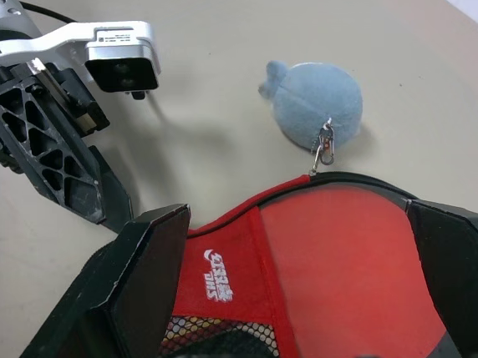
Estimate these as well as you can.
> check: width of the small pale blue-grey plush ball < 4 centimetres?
no
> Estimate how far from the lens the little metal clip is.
approx. 25.9 centimetres
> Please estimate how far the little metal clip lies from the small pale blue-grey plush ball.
approx. 3.7 centimetres
